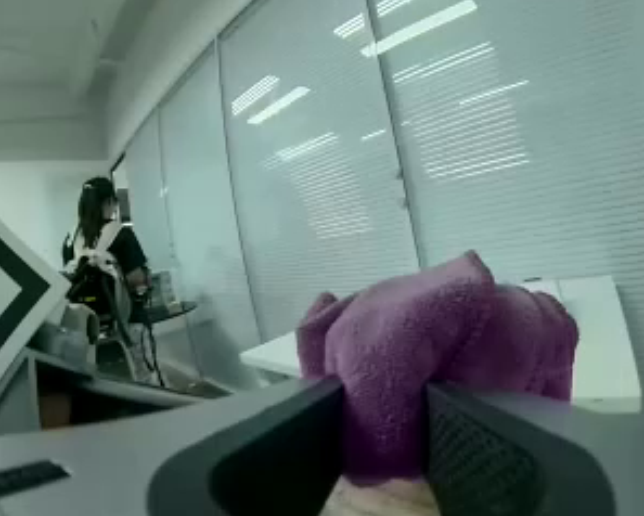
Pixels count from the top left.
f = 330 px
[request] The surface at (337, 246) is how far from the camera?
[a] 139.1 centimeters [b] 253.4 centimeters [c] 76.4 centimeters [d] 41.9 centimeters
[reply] [a]
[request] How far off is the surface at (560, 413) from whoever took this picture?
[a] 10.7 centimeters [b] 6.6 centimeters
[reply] [b]
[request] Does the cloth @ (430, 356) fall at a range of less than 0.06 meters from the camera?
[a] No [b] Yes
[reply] [a]
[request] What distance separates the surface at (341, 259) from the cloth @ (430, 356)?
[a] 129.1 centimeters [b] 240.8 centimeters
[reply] [a]
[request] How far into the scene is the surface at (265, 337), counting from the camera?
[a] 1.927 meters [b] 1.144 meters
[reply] [a]
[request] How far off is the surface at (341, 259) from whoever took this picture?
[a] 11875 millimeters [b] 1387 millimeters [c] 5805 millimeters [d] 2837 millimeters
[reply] [b]
